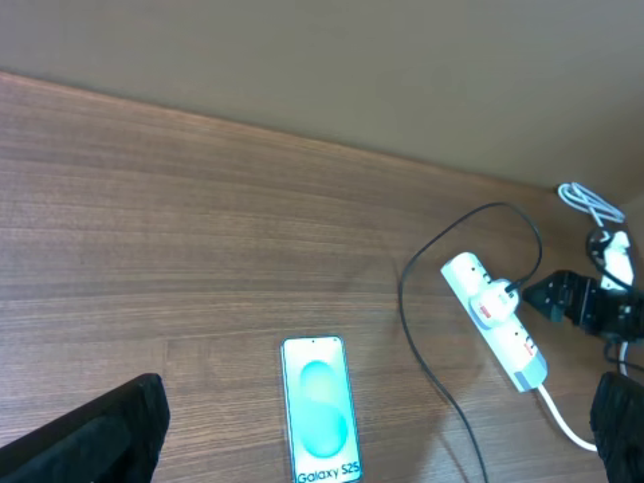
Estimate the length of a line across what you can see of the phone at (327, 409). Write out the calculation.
Physical span ~ 6.8 cm
Edge pixels: (288, 414), (352, 406)
Apparent span = sqrt((352 - 288)**2 + (414 - 406)**2) = 64 px
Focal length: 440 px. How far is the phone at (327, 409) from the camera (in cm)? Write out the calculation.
Depth = focal length * physical span / apparent span = 440 * 6.8 / 64 = 46.8 cm
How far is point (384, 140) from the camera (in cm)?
65.9
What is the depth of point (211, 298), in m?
0.445
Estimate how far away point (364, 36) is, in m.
0.488
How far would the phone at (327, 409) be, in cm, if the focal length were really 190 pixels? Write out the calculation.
Depth = focal length * physical span / apparent span = 190 * 6.8 / 64 = 20.2 cm
